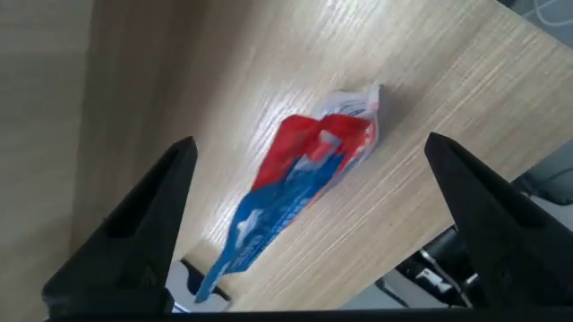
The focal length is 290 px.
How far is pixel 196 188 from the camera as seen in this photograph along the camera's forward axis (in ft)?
1.212

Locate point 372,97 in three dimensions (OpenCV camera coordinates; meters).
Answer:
(0.075, -0.054, 0.254)

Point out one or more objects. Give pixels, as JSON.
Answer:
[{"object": "pouch", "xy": [304, 179]}]

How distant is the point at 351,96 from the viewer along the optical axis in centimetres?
26.0

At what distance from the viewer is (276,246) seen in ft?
1.167

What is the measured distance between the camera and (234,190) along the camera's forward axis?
1.133 feet

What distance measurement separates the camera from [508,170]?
23.7 centimetres

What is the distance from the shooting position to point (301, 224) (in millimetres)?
327

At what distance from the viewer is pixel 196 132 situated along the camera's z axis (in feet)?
1.097

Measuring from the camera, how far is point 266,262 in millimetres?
371

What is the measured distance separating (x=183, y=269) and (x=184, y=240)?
0.194 feet

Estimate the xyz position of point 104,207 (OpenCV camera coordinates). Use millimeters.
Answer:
(-296, 80, 477)
